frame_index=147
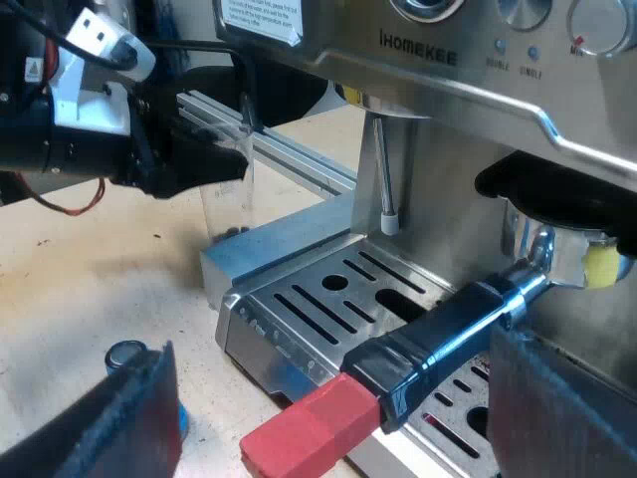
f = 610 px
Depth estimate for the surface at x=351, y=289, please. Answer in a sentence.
That's 16.6 inches.
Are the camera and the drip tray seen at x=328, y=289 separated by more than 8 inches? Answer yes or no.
yes
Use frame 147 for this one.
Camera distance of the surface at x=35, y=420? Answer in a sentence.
The camera is 15.9 inches from the surface at x=35, y=420.
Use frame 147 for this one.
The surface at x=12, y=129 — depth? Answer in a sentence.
Its depth is about 15.0 inches.
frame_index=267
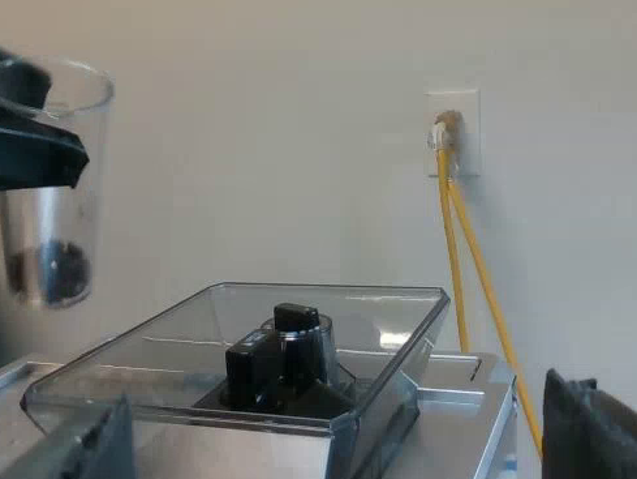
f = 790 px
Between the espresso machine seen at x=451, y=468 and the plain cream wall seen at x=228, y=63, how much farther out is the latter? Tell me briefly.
About 35.2 inches further away.
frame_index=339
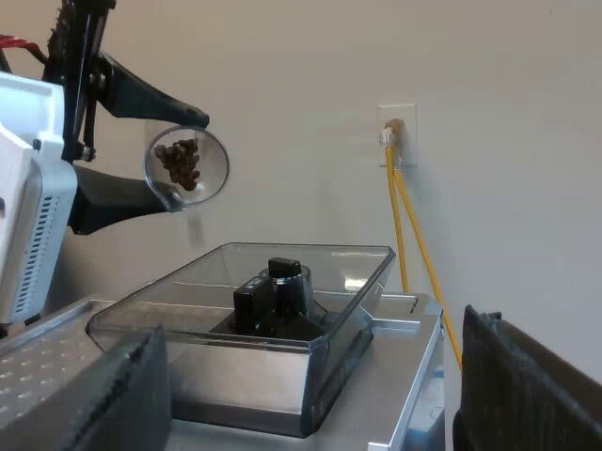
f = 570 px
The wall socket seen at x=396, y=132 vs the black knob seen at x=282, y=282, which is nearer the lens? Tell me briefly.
Closer: the black knob
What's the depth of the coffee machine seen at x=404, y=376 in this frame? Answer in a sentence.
I'd say 13.5 inches.
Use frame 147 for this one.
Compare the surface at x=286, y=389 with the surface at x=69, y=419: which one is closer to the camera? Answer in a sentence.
The surface at x=69, y=419 is closest.
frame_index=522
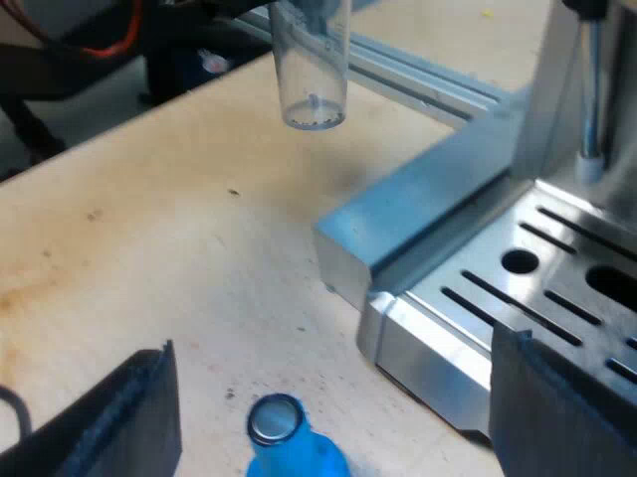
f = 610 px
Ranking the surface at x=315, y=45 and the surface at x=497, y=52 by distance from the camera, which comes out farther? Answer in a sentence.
The surface at x=497, y=52, it's more distant.
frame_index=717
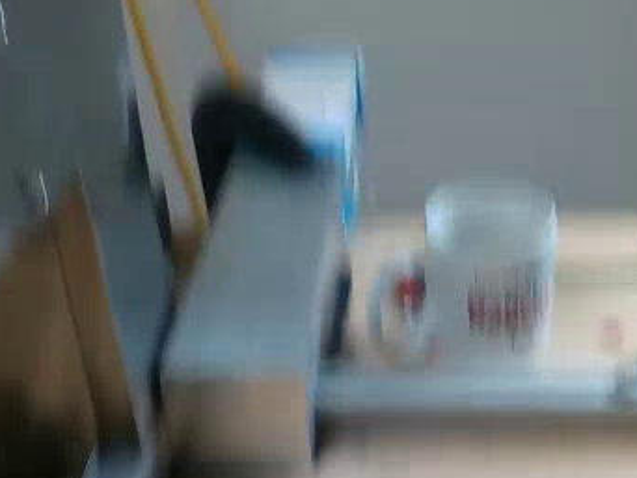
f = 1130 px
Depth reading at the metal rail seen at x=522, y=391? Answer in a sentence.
I'd say 25.4 inches.
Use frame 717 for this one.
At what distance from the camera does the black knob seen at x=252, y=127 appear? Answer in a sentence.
That's 33.0 inches.
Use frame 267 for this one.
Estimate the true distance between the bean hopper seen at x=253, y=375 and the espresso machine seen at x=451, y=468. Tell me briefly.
About 3.7 inches apart.
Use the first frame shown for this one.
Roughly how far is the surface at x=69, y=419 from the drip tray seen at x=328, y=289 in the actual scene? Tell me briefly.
~14.2 inches
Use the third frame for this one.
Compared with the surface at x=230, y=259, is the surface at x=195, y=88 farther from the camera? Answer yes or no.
yes
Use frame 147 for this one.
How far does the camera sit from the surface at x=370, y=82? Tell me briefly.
Around 10.1 inches.
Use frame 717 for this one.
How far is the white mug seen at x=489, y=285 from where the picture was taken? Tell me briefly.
About 26.5 inches.
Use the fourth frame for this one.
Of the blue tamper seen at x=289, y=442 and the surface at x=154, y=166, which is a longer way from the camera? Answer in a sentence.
I think the surface at x=154, y=166.
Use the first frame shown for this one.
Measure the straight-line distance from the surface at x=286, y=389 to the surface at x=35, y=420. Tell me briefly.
Roughly 6.7 inches in a straight line.
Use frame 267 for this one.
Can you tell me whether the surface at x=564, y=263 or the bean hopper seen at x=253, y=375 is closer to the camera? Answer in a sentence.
It's the bean hopper seen at x=253, y=375.
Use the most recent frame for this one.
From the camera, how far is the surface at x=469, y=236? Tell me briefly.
Maybe 28.6 inches.
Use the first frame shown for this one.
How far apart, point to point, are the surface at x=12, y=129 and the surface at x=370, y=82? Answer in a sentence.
It comes to 9.8 inches.
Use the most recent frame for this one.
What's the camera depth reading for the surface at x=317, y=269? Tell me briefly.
27.2 inches, roughly.
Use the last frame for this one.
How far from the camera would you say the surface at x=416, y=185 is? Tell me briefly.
Around 56.3 inches.
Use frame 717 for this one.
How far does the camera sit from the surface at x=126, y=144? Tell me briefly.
Looks like 23.5 inches.
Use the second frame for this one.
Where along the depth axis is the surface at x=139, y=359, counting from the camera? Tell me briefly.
Close to 14.8 inches.
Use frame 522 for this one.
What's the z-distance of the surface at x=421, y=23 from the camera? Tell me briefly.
Approximately 24.7 inches.
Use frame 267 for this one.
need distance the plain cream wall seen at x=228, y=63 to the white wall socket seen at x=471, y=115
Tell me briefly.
Close to 14.9 inches.
